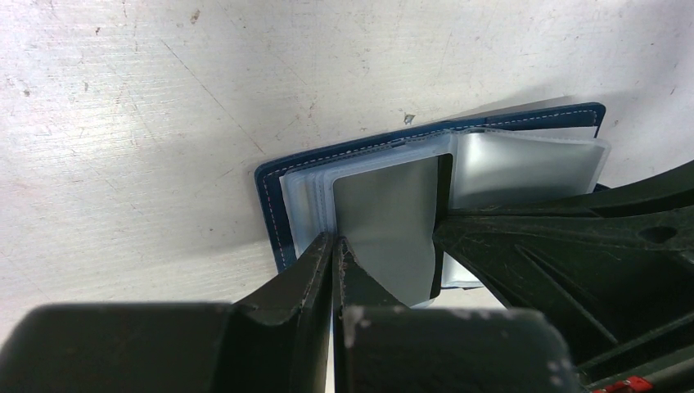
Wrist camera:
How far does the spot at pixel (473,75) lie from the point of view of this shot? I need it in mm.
The spot at pixel (473,75) sits about 148 mm away.
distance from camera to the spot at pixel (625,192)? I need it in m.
Its depth is about 0.140 m.
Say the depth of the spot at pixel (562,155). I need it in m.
Its depth is about 0.155 m.
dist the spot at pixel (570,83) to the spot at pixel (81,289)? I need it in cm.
Around 23.4 cm.
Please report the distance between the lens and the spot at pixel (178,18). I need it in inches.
That's 4.1 in.
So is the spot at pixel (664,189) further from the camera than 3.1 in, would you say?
yes
